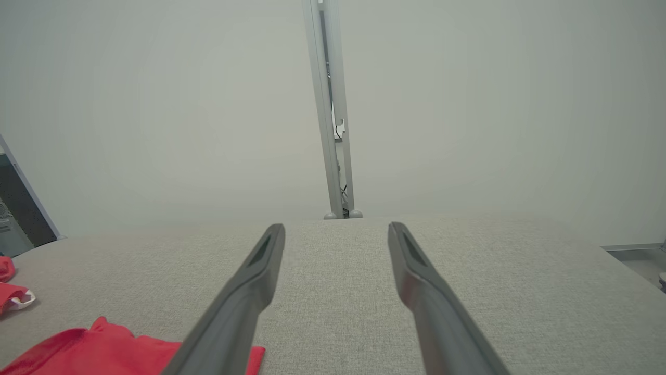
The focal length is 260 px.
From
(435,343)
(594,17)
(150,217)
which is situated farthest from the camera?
(150,217)

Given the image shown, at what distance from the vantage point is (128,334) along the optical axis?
0.226 m

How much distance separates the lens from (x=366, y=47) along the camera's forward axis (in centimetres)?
59.7

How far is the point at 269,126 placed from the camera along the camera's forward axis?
683mm

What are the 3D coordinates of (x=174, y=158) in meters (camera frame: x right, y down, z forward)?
(-0.454, -0.079, 0.731)

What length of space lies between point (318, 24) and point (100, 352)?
663 millimetres

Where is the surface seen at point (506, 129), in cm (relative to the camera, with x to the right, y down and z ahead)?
(42.6, -13.8, 62.2)

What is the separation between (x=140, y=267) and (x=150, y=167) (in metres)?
0.493

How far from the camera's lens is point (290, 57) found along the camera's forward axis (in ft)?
2.027

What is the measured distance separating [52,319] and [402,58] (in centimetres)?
73.8

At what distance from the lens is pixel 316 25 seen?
1.934 feet

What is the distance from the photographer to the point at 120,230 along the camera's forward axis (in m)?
0.833

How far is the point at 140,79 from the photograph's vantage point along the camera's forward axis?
25.71 inches

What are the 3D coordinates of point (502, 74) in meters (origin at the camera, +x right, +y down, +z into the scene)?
(0.390, -0.256, 0.578)

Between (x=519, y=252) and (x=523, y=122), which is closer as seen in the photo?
(x=519, y=252)

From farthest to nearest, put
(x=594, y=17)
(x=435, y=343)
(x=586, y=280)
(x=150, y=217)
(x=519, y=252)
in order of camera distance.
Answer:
(x=150, y=217), (x=594, y=17), (x=519, y=252), (x=586, y=280), (x=435, y=343)

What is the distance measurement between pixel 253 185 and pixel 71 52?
1.898ft

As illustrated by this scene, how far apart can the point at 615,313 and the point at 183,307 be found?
417 millimetres

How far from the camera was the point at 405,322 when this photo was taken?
9.05 inches

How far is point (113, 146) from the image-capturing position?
2.377 ft

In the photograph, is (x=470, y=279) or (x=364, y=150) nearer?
(x=470, y=279)

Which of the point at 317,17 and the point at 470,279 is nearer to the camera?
the point at 470,279

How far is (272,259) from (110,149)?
2.969 feet
